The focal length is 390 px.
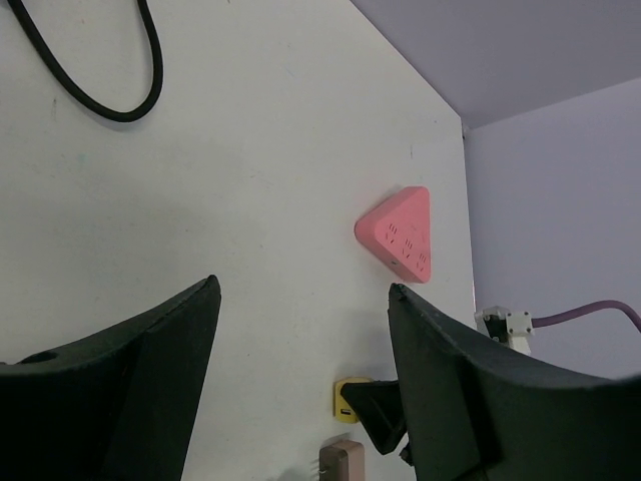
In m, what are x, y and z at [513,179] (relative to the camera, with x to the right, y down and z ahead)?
(0.415, -0.135, 0.832)

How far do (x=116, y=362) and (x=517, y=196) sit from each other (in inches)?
34.82

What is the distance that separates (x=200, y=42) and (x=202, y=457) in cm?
34.0

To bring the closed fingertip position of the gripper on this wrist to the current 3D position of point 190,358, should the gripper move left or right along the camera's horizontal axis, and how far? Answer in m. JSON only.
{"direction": "left", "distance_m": 0.033}

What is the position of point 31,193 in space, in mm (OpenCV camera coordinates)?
(-171, -29, 231)

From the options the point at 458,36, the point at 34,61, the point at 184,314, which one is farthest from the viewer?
the point at 458,36

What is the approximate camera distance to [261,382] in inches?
13.58

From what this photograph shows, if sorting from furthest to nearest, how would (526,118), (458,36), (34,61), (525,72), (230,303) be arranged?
1. (526,118)
2. (525,72)
3. (458,36)
4. (230,303)
5. (34,61)

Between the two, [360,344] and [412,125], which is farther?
[412,125]

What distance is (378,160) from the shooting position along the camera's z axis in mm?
547

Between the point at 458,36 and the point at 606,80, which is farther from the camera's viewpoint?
the point at 606,80

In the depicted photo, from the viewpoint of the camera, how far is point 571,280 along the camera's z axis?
73.5cm

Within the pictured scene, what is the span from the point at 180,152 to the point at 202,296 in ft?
0.710

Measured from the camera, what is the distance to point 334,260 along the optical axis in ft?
1.457

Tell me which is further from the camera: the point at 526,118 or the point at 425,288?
the point at 526,118

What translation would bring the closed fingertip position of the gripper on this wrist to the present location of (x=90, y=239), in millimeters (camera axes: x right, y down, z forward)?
(-142, -20, 103)

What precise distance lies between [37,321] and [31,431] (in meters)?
0.209

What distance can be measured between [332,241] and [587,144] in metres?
0.620

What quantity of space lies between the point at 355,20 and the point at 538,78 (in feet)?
1.261

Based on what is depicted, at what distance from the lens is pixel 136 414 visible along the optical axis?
84 millimetres

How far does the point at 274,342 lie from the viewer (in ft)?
1.191

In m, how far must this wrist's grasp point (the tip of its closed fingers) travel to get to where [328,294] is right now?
0.283

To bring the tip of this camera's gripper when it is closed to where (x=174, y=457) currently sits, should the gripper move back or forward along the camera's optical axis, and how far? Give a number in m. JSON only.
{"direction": "back", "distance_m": 0.043}

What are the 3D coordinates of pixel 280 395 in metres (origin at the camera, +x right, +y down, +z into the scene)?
(-0.035, 0.140, 0.361)

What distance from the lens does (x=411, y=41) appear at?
24.24 inches

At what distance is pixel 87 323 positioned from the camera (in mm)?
245

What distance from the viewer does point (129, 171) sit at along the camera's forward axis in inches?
10.95
